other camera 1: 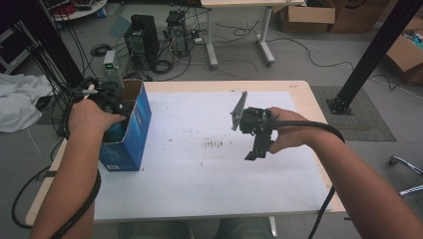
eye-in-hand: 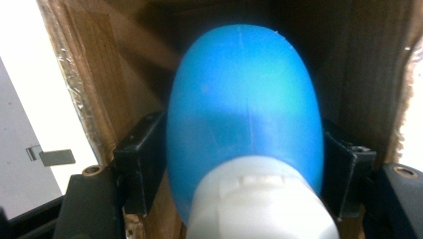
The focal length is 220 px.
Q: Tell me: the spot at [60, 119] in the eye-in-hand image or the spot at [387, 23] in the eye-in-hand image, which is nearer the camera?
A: spot at [387, 23] in the eye-in-hand image
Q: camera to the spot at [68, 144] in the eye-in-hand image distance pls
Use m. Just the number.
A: 0.28
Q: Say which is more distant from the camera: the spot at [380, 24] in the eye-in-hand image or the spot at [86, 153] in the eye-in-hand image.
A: spot at [86, 153] in the eye-in-hand image
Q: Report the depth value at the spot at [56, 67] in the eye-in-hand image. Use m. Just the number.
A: 0.24
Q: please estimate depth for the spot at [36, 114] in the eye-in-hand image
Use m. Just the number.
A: 0.27
